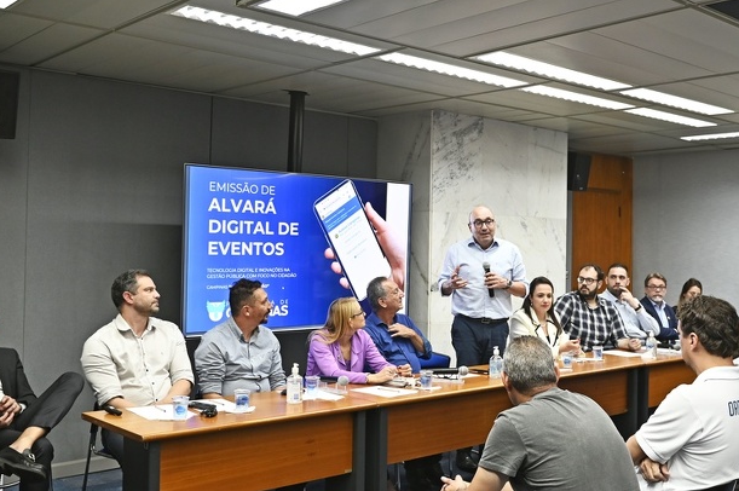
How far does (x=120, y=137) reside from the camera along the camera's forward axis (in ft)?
19.5

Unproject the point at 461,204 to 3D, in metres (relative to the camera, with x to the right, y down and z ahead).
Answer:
(0.83, -0.37, 7.22)

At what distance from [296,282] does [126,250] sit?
1303 mm

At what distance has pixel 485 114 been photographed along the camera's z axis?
7.12 metres

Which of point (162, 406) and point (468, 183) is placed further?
point (468, 183)

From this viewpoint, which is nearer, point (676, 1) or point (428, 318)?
point (676, 1)

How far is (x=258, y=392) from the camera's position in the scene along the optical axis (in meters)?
4.49

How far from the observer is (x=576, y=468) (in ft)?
8.18

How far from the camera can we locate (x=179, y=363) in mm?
4655

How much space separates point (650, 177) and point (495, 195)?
3.73 meters

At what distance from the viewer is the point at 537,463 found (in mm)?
2532

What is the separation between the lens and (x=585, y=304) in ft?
22.6

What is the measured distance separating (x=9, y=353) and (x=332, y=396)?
1706mm

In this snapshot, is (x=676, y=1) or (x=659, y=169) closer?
(x=676, y=1)

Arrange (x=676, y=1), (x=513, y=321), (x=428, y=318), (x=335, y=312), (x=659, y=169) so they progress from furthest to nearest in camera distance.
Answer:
(x=659, y=169) > (x=428, y=318) > (x=513, y=321) > (x=335, y=312) > (x=676, y=1)

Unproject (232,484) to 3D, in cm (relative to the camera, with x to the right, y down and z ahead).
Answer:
(-61, 107, 363)

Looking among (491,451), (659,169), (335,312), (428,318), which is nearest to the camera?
(491,451)

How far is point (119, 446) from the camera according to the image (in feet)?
13.3

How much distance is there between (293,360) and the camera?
22.4ft

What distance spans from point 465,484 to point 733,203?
782 centimetres

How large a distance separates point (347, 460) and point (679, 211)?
7.26 meters

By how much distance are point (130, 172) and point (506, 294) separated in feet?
9.77

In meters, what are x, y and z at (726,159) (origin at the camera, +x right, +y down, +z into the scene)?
(4.27, -1.03, 9.44)
